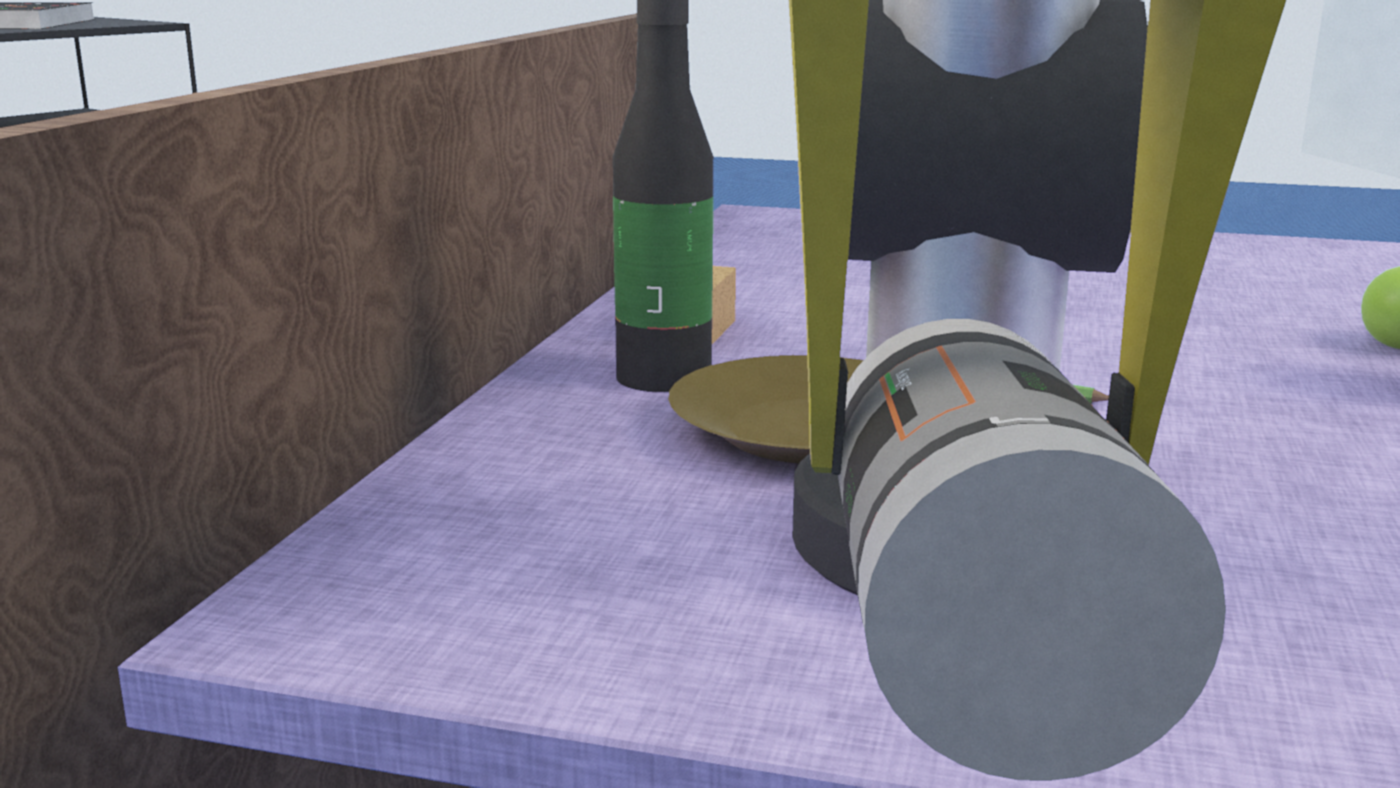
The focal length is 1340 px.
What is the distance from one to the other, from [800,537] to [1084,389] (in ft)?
0.927

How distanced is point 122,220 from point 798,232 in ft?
2.483

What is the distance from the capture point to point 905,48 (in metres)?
0.505

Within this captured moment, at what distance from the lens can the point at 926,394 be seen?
0.251 meters

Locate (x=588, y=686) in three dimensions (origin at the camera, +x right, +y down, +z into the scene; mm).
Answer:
(-41, 108, 494)

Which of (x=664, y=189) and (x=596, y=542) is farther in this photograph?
(x=664, y=189)

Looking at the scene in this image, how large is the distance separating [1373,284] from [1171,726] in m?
0.791

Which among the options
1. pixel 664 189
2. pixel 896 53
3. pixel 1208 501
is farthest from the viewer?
pixel 664 189

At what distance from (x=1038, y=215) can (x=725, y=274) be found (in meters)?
0.433

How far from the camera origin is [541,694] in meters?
0.489

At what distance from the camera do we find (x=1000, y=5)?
1.582ft

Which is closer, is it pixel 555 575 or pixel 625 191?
pixel 555 575

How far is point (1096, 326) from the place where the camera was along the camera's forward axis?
951mm

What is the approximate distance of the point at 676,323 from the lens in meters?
0.796

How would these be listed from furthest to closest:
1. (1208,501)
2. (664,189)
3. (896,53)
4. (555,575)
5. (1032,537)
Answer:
(664,189)
(1208,501)
(555,575)
(896,53)
(1032,537)

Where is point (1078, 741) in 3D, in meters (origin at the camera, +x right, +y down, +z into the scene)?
(0.061, 0.056, 0.214)

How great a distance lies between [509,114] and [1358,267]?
0.716 m

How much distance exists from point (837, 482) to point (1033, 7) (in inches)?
8.51

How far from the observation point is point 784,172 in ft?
17.095

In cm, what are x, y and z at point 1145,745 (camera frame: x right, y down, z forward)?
(7.1, 5.6, 21.4)

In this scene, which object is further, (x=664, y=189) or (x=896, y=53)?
(x=664, y=189)

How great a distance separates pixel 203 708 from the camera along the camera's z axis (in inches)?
19.87

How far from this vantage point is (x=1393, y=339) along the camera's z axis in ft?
2.907
